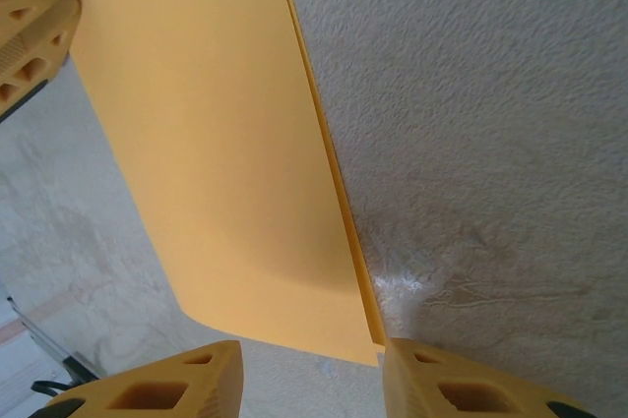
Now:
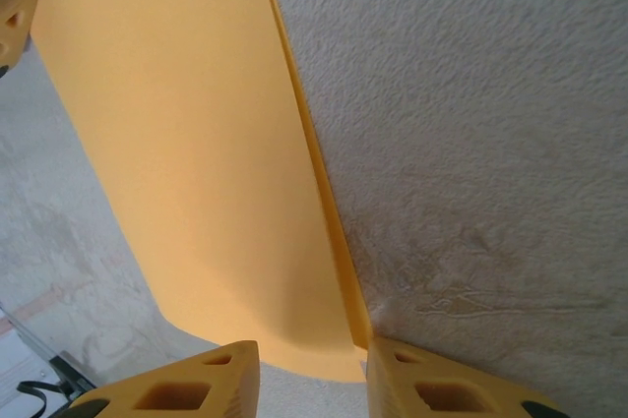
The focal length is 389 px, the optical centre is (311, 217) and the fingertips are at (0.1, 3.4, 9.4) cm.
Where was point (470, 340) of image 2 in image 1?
[469, 328]
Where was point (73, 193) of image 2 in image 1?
[98, 196]
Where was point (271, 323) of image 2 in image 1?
[291, 315]
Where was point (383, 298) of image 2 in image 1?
[391, 290]
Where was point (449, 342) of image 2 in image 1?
[451, 330]
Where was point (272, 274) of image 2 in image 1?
[289, 270]
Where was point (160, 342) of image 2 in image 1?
[177, 339]
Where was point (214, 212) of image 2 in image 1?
[236, 213]
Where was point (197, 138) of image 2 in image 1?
[222, 145]
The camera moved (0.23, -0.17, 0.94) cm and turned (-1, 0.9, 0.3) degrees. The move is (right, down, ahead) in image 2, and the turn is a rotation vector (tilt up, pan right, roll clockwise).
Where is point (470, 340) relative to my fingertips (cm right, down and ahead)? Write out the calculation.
In image 1: (469, 328)
Lens distortion: small
Without the rotation = (469, 328) rotated by (1, -0.9, -0.3) degrees = (462, 319)
Disparity in y = 319 − 340 = -21 px
Pixels from centre = 319 − 217 = 102 px
Depth = (focal length × move down − pixels from centre × move ahead) / disparity = (389 × (-0.17) − 102 × 0.94) / (-21) = (-66.13 − 95.88) / (-21) = -162.01 / (-21) = 7.7 cm
Right of the camera = (x − centre x) × depth / focal length = (470 − 311) × 7.7 / 389 = 3.1 cm
Down from the camera = (y − centre y) × depth / focal length = (340 − 217) × 7.7 / 389 = 2.4 cm
Offset = (right, down, depth) − fingertips = (3.1, 2.4, 7.7) − (0.1, 3.4, 9.4) = (3.0, -1.0, -1.7) cm
Between the fingers? maybe
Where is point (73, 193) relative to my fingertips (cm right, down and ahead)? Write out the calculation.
In image 1: (98, 196)
Lens distortion: small
Without the rotation = (98, 196) rotated by (1, -0.9, -0.3) degrees = (90, 190)
Disparity in x = 90 − 73 = 17 px
Pixels from centre = 90 − 311 = -221 px
Depth = (focal length × move right − pixels from centre × move ahead) / disparity = (389 × 0.23 − (-221) × 0.94) / 17 = (89.47 − (-207.74)) / 17 = 297.21 / 17 = 17.5 cm
Right of the camera = (x − centre x) × depth / focal length = (73 − 311) × 17.5 / 389 = -10.7 cm
Down from the camera = (y − centre y) × depth / focal length = (193 − 217) × 17.5 / 389 = -1.1 cm
Offset = (right, down, depth) − fingertips = (-10.7, -1.1, 17.5) − (0.1, 3.4, 9.4) = (-10.8, -4.5, 8.1) cm
Between the fingers? no
